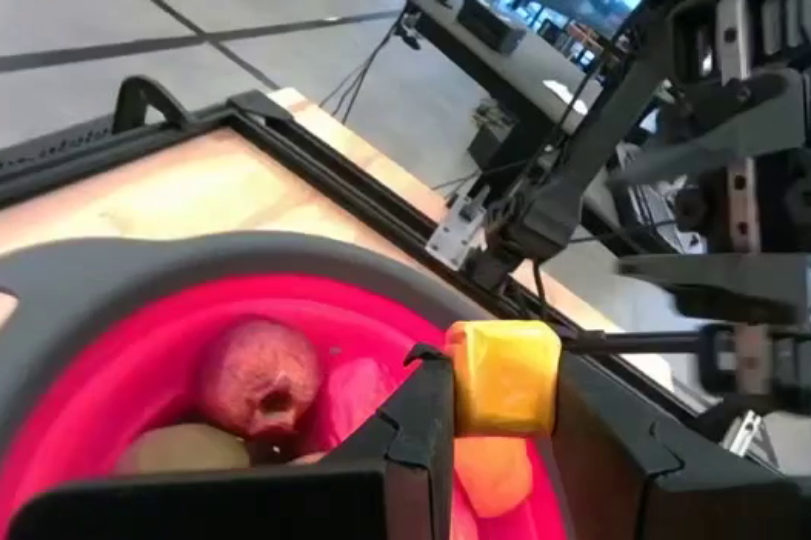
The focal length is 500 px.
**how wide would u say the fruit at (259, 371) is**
0.039 metres

